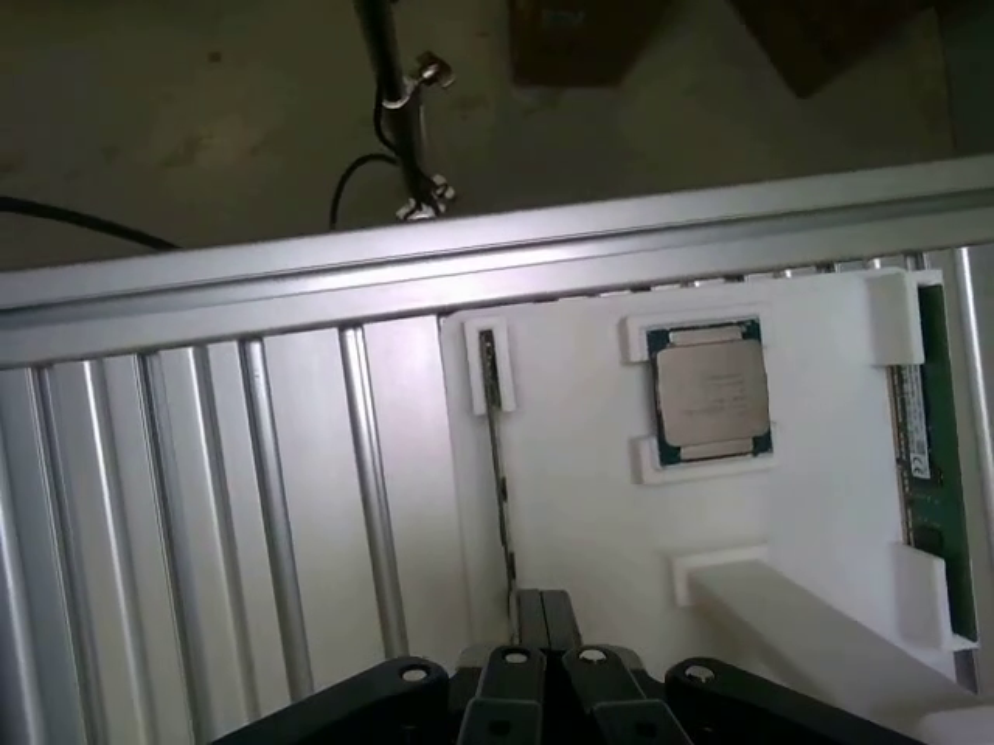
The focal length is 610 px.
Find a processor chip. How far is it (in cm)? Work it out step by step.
Location: (709, 371)
Opposite edges: (703, 327), (717, 458)
Size in pixels = √((717 - 703)² + (458 - 327)²) = 132 px
Actual size ≈ 5.1 cm
Distance from the camera = focal length · actual size / size in pixels = 610 · 5.1 / 132 = 23.6 cm
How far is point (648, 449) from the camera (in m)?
0.236
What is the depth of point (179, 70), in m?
1.077
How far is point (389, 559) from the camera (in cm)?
24.6
